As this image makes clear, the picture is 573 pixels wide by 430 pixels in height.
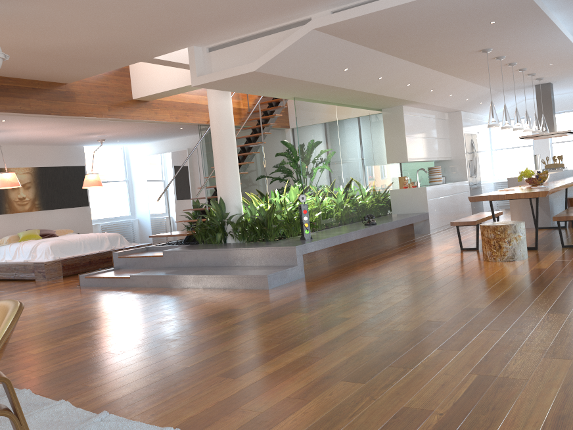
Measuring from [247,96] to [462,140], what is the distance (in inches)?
182

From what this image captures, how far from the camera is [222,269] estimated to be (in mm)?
6812

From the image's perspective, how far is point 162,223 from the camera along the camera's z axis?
12.8 metres

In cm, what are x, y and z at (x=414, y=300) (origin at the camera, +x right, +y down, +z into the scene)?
(105, 70, 482)

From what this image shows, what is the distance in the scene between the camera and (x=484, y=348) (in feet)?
11.0

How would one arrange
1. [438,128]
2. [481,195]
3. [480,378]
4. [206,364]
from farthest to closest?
[438,128]
[481,195]
[206,364]
[480,378]

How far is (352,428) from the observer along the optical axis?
96.6 inches

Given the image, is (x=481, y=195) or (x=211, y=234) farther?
(x=211, y=234)

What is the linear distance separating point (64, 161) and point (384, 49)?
24.7 ft

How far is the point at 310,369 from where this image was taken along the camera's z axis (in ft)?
10.8

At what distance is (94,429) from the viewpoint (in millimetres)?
2674

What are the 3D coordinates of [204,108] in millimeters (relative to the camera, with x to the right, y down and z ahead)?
(-1417, -1834, 9936)

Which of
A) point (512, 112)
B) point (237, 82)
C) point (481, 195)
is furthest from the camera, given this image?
point (512, 112)

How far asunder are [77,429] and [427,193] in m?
8.33

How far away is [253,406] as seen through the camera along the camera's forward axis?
280 centimetres

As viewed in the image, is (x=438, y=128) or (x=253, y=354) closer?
(x=253, y=354)

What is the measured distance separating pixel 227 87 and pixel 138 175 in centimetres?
712

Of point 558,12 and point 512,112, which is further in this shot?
point 512,112

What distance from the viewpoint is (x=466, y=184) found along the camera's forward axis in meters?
12.1

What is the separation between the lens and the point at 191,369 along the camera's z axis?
11.5 ft

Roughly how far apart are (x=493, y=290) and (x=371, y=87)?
407 cm

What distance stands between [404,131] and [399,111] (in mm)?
361

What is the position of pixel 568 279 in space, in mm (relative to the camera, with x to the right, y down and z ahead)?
(2420, 554, 5078)
